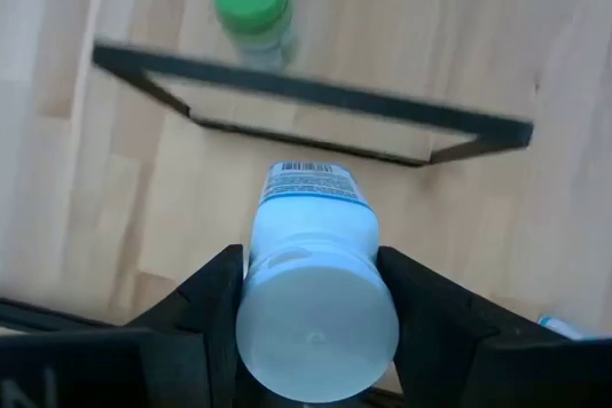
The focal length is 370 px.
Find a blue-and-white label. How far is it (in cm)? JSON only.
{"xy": [297, 178], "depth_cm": 12.4}
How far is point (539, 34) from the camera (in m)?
0.324
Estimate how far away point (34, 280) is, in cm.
36.7
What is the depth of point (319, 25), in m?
0.316
